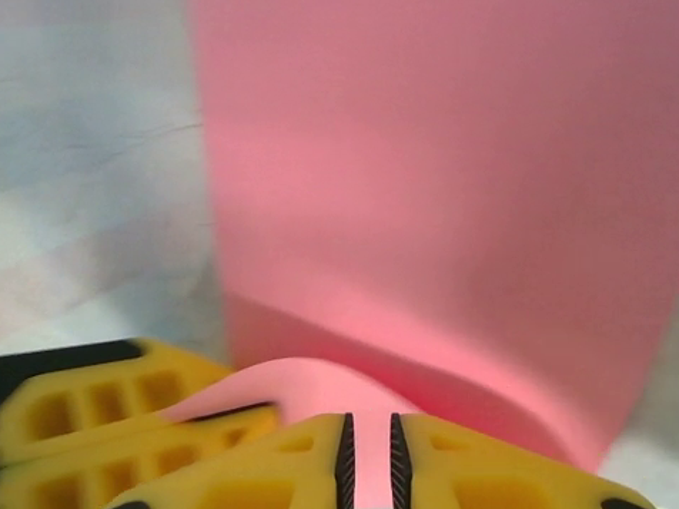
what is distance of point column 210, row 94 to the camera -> Estimated at 124 millimeters.
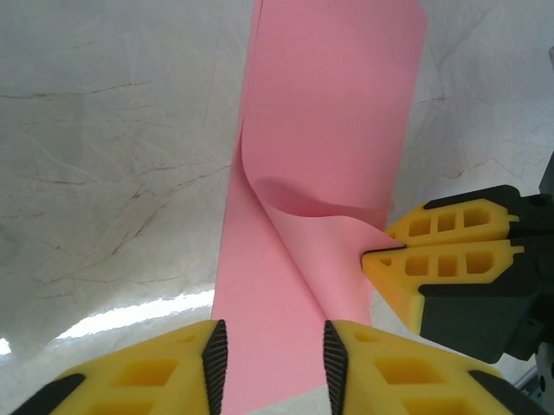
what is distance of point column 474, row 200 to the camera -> Estimated at 150 millimeters.
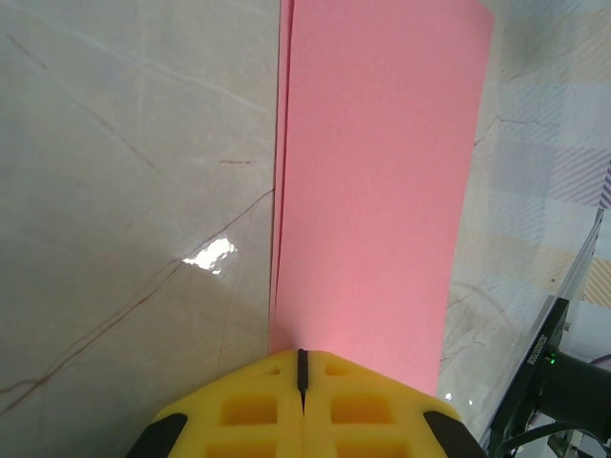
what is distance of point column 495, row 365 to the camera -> Estimated at 268 millimeters.
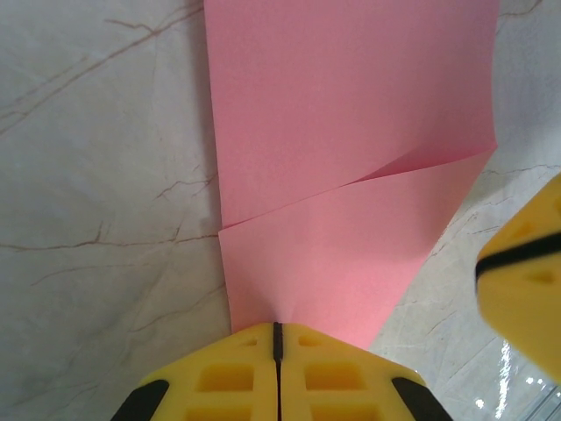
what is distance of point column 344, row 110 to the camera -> Estimated at 85 millimeters.
